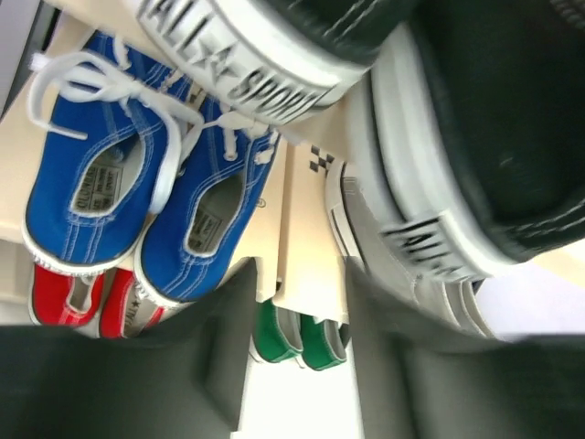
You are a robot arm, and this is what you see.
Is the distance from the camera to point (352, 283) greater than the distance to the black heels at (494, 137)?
Yes
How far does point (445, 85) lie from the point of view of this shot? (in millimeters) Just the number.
83
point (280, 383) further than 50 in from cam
No
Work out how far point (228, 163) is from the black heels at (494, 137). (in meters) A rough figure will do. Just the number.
0.20
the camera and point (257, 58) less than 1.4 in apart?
No
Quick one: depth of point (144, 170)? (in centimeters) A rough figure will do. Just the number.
22
